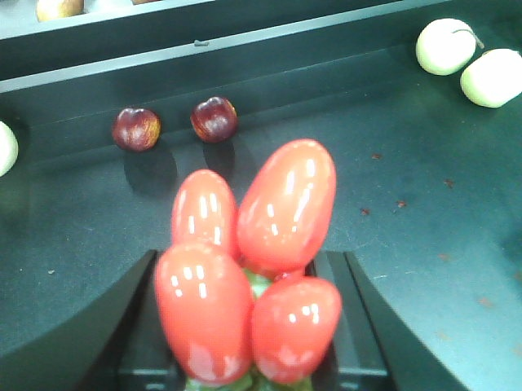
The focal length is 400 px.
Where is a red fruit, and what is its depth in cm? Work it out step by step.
Position in the image: (204, 292)
Edge pixels: (161, 322), (252, 305)
Size in pixels = √((252 - 161)² + (322 - 305)²) = 93 px
True size ≈ 1.9 cm
Depth = focal length · true size / size in pixels = 400 · 1.9 / 93 = 8.2 cm
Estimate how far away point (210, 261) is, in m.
0.085
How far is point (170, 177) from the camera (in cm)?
55.3
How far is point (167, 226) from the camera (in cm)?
52.0
